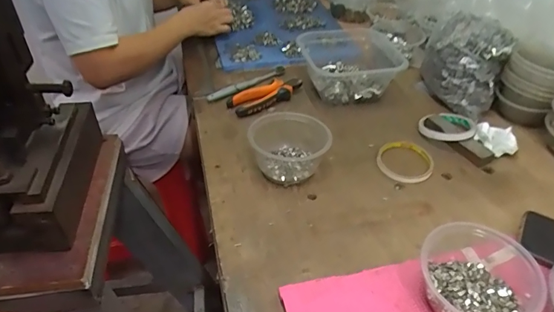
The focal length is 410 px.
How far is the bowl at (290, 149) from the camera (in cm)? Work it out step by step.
Edges: (247, 139), (332, 139)
Physical span across the view: about 12.3 cm
Span in the image = 332 - 247 = 85 px
Distance = focal length * physical span / span in the image = 410 * 12.3 / 85 = 59.3 cm
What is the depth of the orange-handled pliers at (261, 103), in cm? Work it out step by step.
Edges: (227, 107), (301, 85)
Physical span across the view: about 14.0 cm
Span in the image = sqrt((301 - 227)^2 + (107 - 85)^2) = 77 px
Distance = focal length * physical span / span in the image = 410 * 14.0 / 77 = 74.5 cm
